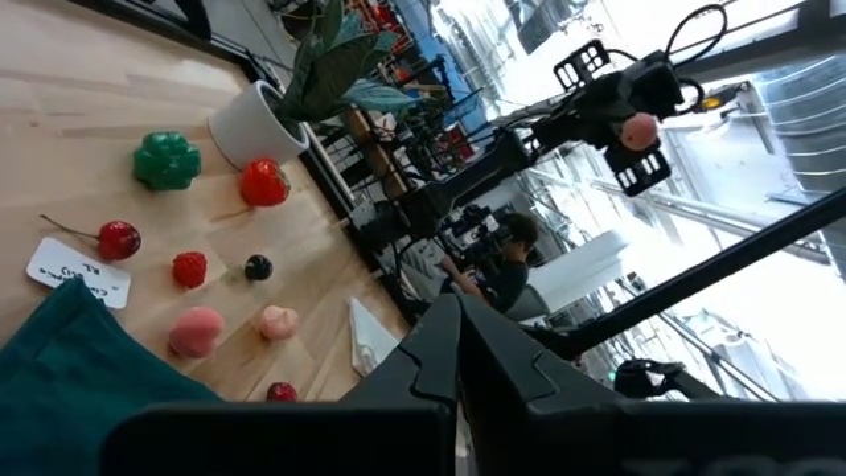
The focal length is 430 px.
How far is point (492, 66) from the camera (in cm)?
440.2
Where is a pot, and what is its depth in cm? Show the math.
Position in the image: (251, 134)
Edges: (233, 99), (280, 163)
Span in the image = √((280 - 233)² + (163 - 99)²) = 79 px
Physical span ≈ 8.8 cm
Distance from the camera = focal length × physical span / span in the image = 430 × 8.8 / 79 = 47.9 cm
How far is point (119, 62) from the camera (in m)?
0.399
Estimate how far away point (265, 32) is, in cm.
385.6
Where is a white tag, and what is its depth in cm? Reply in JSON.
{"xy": [60, 263], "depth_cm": 24.0}
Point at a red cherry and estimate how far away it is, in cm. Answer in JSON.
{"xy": [119, 238], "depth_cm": 26.9}
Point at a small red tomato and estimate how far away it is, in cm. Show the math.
Position in the image: (266, 185)
Edges: (241, 182), (288, 182)
Span in the image = 288 - 241 = 47 px
Physical span ≈ 5.1 cm
Distance from the camera = focal length × physical span / span in the image = 430 × 5.1 / 47 = 46.7 cm
